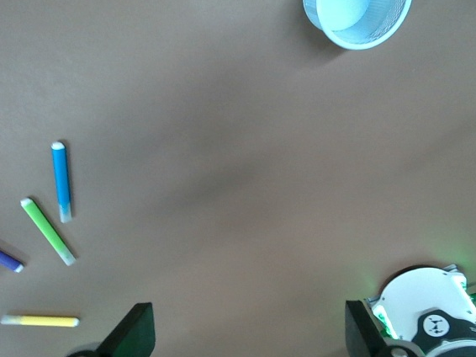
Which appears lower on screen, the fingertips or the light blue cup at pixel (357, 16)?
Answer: the fingertips
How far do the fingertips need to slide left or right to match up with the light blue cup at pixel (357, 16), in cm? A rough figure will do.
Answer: 12 centimetres to the right
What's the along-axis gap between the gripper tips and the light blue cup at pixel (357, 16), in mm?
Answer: 249 millimetres
